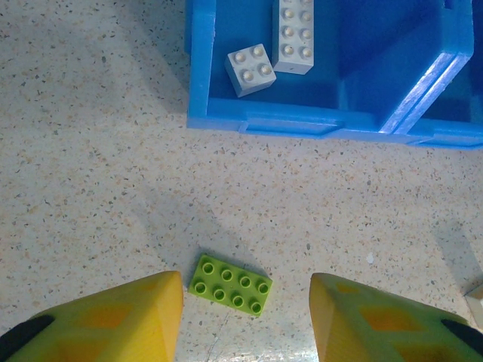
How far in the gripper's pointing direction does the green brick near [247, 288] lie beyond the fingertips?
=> 4.1 inches.
